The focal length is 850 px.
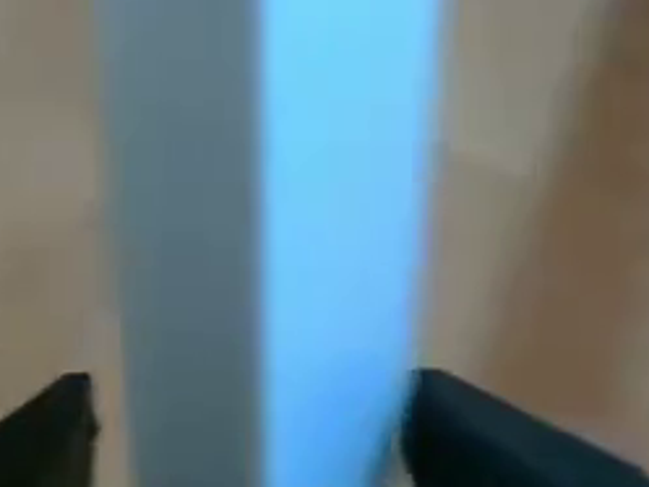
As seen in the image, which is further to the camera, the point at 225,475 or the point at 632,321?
the point at 632,321

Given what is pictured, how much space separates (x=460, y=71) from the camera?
0.207 metres

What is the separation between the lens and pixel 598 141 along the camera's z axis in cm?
20.9

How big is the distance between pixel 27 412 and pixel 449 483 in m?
0.046

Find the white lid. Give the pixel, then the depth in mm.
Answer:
(267,199), 76 mm

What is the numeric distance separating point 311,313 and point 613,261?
137 mm

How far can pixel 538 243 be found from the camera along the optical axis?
0.204 metres

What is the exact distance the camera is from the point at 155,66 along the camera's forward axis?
0.074 meters

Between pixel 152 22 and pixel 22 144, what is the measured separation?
0.131m

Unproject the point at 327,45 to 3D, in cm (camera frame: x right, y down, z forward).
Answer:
(0.0, -1.8, 7.8)

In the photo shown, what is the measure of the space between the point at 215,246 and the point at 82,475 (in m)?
0.032

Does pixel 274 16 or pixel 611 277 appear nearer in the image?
pixel 274 16

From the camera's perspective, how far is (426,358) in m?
0.197

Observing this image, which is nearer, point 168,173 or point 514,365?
point 168,173

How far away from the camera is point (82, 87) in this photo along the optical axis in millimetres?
195

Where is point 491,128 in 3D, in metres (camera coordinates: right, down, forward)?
(0.038, -0.026, 0.206)

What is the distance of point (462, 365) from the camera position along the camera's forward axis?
0.198 m

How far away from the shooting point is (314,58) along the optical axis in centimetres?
7.7
